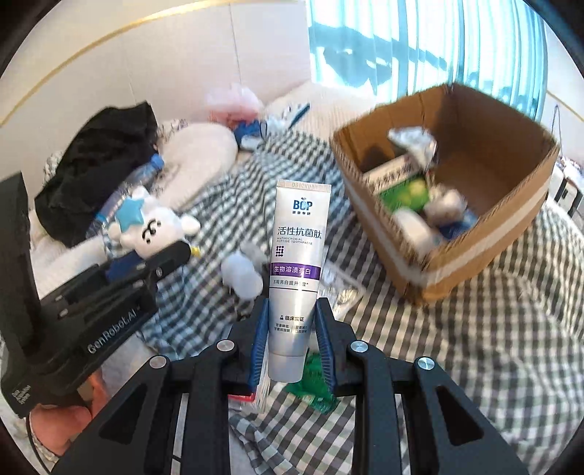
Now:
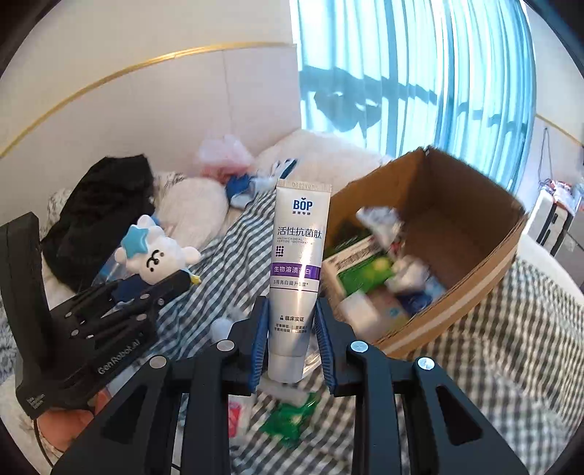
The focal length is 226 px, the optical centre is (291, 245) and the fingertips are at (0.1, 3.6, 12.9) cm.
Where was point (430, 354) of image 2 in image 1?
[475, 291]
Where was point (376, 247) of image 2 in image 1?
[412, 168]
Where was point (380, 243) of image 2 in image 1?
[417, 163]
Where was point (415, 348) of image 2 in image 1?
[457, 284]
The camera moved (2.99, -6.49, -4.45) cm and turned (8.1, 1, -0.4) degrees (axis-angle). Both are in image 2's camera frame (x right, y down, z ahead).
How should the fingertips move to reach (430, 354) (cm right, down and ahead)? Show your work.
Same point in image 1: (475, 291)
Lens distortion: too large to triangulate
Estimated depth: about 24.6 cm
Right of the camera: about 19.6 cm
Down from the camera: about 15.3 cm
From the fingertips = (right, down, depth) - fingertips = (19.6, 15.3, 24.6) - (0.1, 3.6, 12.9) = (19.5, 11.7, 11.7) cm
If I closed now, would that point be between the fingertips? no
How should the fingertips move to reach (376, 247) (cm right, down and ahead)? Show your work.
Same point in image 1: (412, 168)
Lens distortion: too large to triangulate
Estimated depth: about 30.8 cm
Right of the camera: about 12.2 cm
Down from the camera: about 0.3 cm
From the fingertips = (right, down, depth) - fingertips = (12.2, 0.3, 30.8) - (0.1, 3.6, 12.9) = (12.1, -3.3, 17.9) cm
If I closed now, would that point be between the fingertips? no
